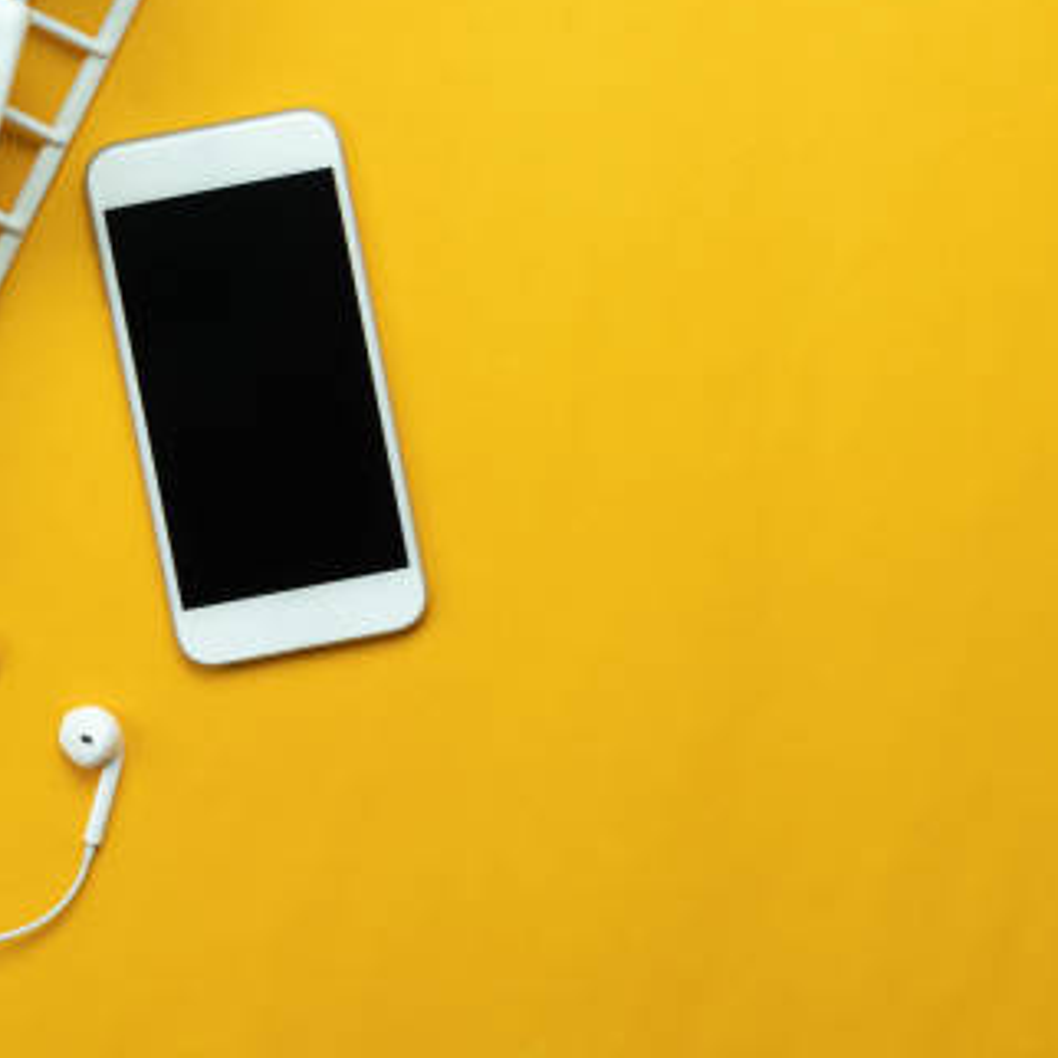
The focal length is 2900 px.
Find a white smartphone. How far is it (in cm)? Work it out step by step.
Pixel: (257, 389)
Endpoints: (205, 133), (310, 645)
Span in pixels = sqrt((310 - 205)^2 + (645 - 133)^2) = 523 px
Real span: about 13.9 cm
Distance = focal length * real span / span in pixels = 2900 * 13.9 / 523 = 77.1 cm
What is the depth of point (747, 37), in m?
0.783
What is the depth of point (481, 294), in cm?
78.1
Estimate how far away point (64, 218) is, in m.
0.763
